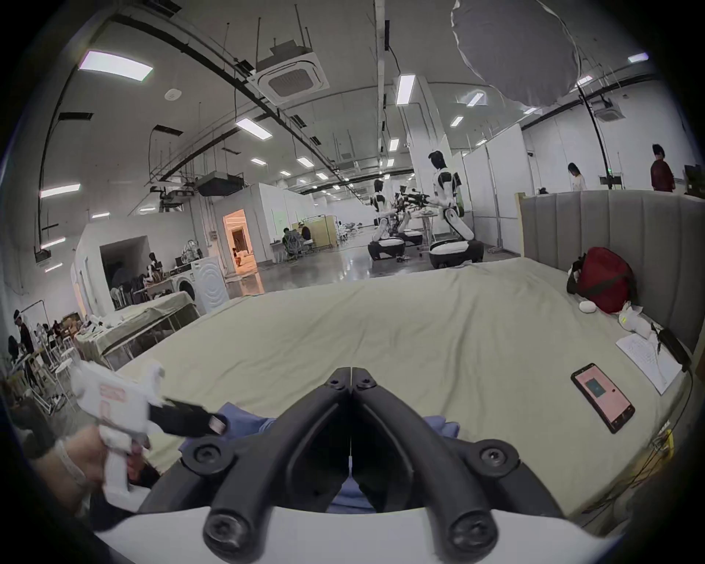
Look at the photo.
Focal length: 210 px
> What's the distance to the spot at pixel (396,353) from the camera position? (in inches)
about 18.7 inches
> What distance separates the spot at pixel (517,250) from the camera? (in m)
about 2.394 metres
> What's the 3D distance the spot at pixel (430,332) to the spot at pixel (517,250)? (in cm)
about 294.7 centimetres
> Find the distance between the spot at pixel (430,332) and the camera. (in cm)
about 53.0 centimetres
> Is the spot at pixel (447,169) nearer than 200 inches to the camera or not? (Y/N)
Y
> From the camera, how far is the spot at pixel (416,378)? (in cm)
about 37.8 centimetres
